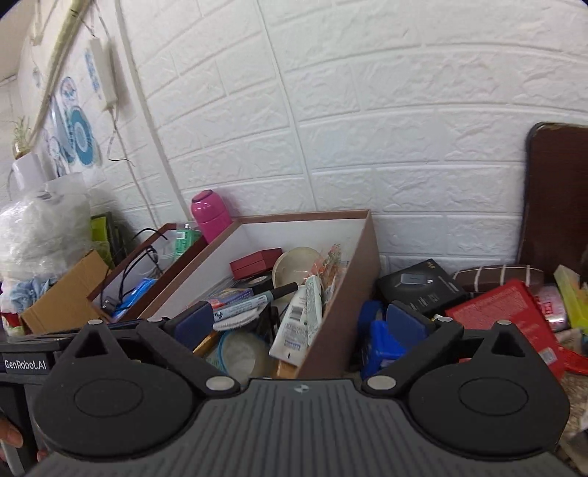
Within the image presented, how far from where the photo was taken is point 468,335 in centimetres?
7.9

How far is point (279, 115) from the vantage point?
0.383 meters

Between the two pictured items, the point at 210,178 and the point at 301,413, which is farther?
the point at 210,178

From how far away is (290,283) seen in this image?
0.404 metres

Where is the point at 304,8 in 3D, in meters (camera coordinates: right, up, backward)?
(0.004, 0.303, -0.271)

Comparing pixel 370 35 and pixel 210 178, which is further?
pixel 210 178

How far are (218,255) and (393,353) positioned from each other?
0.342 metres

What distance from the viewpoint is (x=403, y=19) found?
0.770 ft

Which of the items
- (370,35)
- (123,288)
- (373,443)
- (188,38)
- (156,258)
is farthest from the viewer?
(156,258)

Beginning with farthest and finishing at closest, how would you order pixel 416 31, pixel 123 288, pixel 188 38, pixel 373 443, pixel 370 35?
pixel 123 288 > pixel 188 38 > pixel 370 35 > pixel 416 31 > pixel 373 443

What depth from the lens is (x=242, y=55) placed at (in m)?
0.344

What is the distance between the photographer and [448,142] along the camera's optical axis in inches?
11.92

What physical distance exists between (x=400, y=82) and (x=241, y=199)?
34.9 cm

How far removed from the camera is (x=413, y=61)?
26.4cm

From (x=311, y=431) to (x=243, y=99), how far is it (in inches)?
17.34

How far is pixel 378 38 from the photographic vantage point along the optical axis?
264mm

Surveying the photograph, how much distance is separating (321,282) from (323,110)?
24.3 cm

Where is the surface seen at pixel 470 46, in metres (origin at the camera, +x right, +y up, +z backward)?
(0.198, 0.225, -0.218)

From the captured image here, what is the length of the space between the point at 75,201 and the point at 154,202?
32.5 cm

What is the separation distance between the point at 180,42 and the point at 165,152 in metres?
0.249

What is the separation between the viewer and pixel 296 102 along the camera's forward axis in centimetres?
36.0

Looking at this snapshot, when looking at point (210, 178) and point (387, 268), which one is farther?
point (210, 178)

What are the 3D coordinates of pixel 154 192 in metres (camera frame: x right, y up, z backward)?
(-0.380, 0.117, -0.628)
